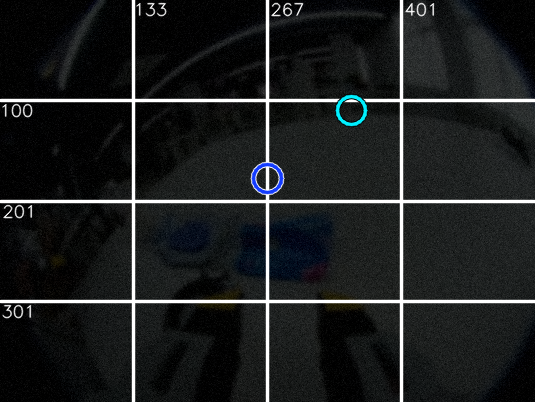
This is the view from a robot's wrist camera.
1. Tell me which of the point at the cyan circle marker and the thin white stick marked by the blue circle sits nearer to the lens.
thin white stick marked by the blue circle
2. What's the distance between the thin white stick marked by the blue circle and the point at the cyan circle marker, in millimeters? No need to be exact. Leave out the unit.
2739
